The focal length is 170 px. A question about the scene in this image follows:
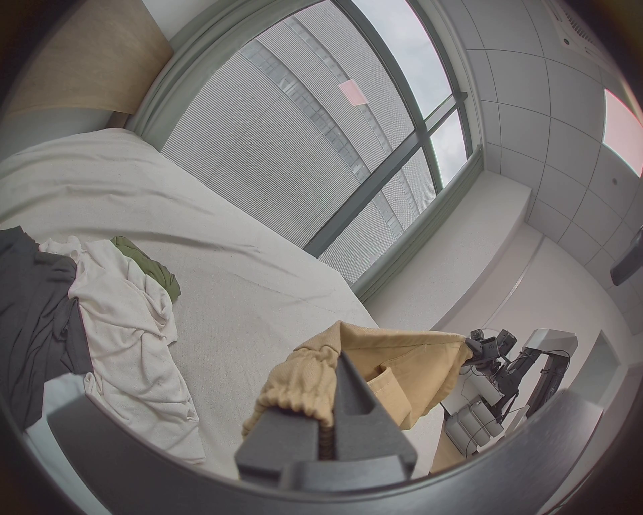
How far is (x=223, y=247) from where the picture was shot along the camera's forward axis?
527 mm

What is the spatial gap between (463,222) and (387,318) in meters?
1.532

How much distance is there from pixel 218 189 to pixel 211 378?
1.120 metres

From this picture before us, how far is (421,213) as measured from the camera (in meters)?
1.798

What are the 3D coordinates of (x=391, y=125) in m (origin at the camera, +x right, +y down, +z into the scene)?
(0.620, -1.161, 1.239)

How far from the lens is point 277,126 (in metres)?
0.943

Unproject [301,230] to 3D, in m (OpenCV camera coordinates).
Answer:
(-0.167, -0.232, 1.480)

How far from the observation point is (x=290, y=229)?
56.04 inches

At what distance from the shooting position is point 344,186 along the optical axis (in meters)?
1.419

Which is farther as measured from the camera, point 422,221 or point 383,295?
point 383,295

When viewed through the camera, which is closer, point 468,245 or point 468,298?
point 468,245

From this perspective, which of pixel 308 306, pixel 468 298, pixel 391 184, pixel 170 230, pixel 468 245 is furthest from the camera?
pixel 468 298

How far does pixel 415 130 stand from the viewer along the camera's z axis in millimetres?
1337

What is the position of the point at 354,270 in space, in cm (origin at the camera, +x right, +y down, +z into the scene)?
(37.3, 14.7, 190.7)

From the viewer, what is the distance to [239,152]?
935mm

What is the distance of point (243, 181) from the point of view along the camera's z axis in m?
1.043

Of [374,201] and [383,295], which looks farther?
[383,295]

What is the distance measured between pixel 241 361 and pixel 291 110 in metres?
1.318

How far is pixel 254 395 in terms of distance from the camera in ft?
0.794

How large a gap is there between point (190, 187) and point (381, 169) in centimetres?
144.2

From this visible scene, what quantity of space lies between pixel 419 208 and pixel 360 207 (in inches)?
36.04

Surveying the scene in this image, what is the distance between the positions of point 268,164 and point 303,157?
259 mm

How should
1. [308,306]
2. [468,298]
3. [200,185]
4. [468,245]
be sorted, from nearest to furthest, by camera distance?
[308,306] → [200,185] → [468,245] → [468,298]
